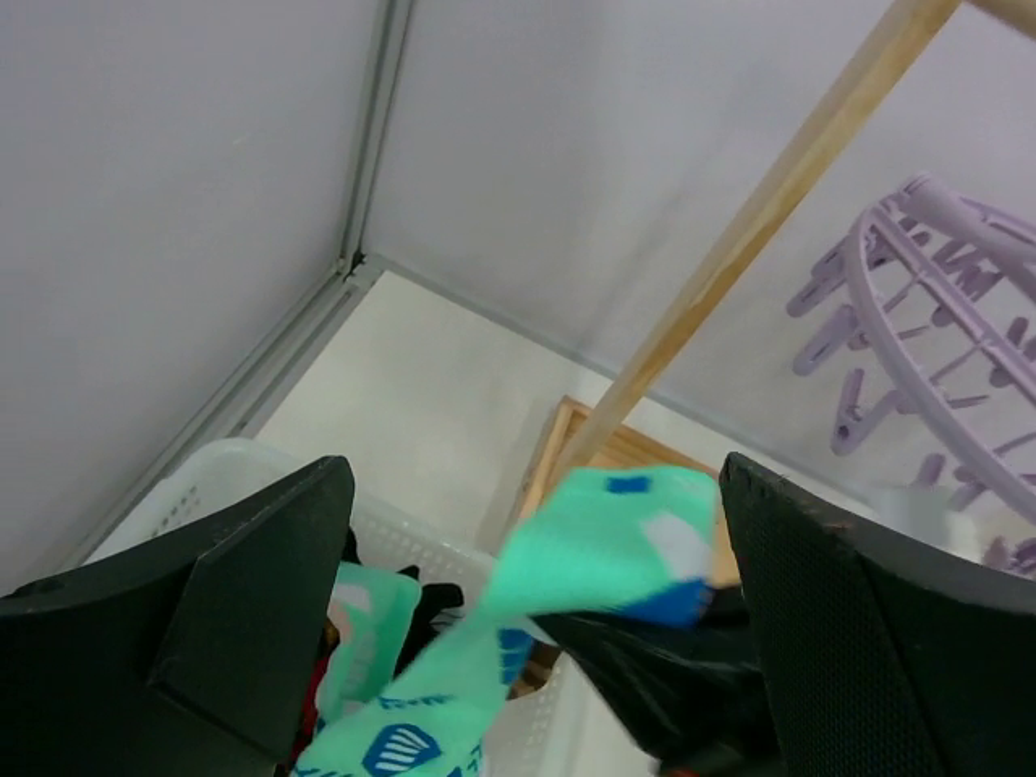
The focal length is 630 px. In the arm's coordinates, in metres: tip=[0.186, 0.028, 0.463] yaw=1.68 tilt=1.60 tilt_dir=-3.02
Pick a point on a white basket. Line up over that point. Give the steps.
White basket: at (530, 743)
Where the gripper would land: (348, 745)
Error right in the image ≈ 0.138 m
Error up in the image ≈ 0.029 m
Image right, in the arm's axes = (cos(yaw), sin(yaw)) = (cos(1.68), sin(1.68)) = (-0.109, 0.994)
Image up, in the arm's axes = (-sin(yaw), cos(yaw)) = (-0.994, -0.109)
Move = error right × image right + error up × image up = 0.138 × (-0.109, 0.994) + 0.029 × (-0.994, -0.109) = (-0.044, 0.134) m
Goal = tip + move = (0.186, 0.028) + (-0.044, 0.134) = (0.142, 0.162) m
Distance to move = √((-0.044)² + 0.134²) = 0.141 m
Lined up already (within 0.02 m)? 0.141 ≥ 0.02, so no
